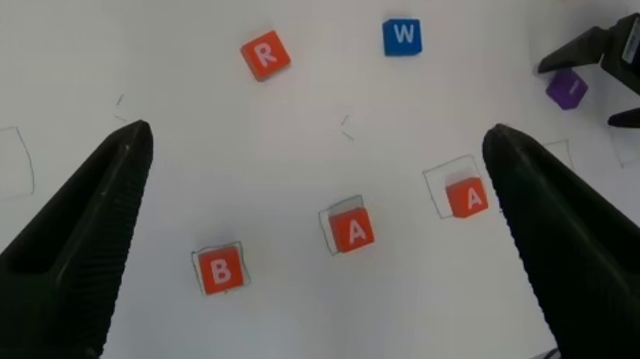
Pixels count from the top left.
Which of the spot at [137, 305] and the spot at [417, 178] is the camera farther from? Answer: spot at [417, 178]
Estimate the distance from the camera to the spot at [319, 42]. Answer in mm. Digits only. Answer: 376
Give an estimate of the distance between the spot at [2, 325] and the spot at [137, 305]. Answer in mm. Digits only. Answer: 288
So how far away from us is the spot at [2, 325] in this picture, in mm? Digits only. Answer: 64
need distance the spot at [12, 148] to the spot at [319, 42]
Answer in mm. Digits only. Answer: 252
camera to the spot at [546, 25] distance pls
Answer in mm. Digits only. Answer: 464
